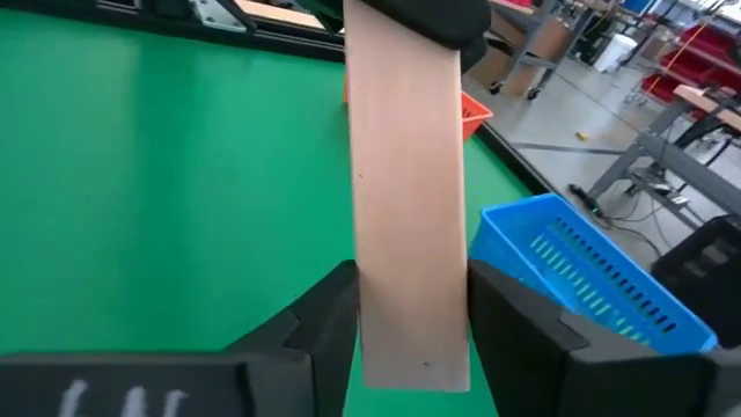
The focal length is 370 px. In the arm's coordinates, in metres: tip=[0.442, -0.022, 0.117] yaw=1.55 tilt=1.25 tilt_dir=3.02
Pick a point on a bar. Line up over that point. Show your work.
Bar: at (409, 198)
Where the gripper would land: (407, 273)
Offset right in the picture ≈ -0.008 m
Offset up in the picture ≈ 0.004 m
Picture right, in the arm's axes = (cos(yaw), sin(yaw)) = (cos(1.55), sin(1.55)) = (0.021, 1.000)
Picture up, in the arm's axes = (-sin(yaw), cos(yaw)) = (-1.000, 0.021)
Move = offset right × picture right + offset up × picture up = -0.008 × (0.021, 1.000) + 0.004 × (-1.000, 0.021) = (-0.004, -0.008) m
Target = tip + move = (0.442, -0.022) + (-0.004, -0.008) = (0.438, -0.030) m
Length of the move = √((-0.004)² + (-0.008)²) = 0.009 m
Already lined up (within 0.02 m)? 0.009 < 0.02, so yes
